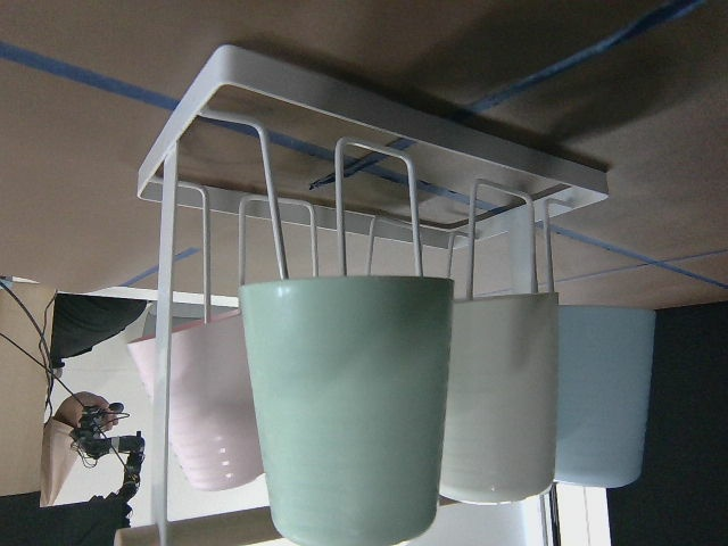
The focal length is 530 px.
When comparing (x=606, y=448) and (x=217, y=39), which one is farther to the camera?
(x=606, y=448)

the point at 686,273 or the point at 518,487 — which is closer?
the point at 518,487

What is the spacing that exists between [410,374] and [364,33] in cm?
11.3

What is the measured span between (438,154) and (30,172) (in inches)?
8.43

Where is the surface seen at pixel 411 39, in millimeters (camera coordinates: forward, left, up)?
(180, -16, 81)

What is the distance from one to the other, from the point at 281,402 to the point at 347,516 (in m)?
0.04

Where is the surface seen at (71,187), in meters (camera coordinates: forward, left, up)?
(0.298, 0.166, 0.050)

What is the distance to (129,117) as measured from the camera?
8.92 inches

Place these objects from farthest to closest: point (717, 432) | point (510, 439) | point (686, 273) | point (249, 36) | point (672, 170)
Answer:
point (717, 432) → point (686, 273) → point (672, 170) → point (510, 439) → point (249, 36)

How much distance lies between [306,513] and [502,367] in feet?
0.31

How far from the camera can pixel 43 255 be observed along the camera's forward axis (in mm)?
439

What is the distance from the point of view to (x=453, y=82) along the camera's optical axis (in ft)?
0.68

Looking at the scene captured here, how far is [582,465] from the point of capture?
0.25 metres

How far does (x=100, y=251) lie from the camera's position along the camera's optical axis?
433 mm

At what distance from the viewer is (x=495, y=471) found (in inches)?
8.26

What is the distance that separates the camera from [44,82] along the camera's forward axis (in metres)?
0.20

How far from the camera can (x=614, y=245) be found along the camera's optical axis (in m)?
0.47

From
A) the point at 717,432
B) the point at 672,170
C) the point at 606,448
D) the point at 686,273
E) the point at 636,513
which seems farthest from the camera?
the point at 636,513

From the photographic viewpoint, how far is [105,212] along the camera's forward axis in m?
0.34

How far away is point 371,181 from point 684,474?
93.2 centimetres

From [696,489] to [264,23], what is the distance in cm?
106.0

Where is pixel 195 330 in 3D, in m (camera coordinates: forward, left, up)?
(0.249, 0.080, -0.026)

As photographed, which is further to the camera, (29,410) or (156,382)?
(29,410)
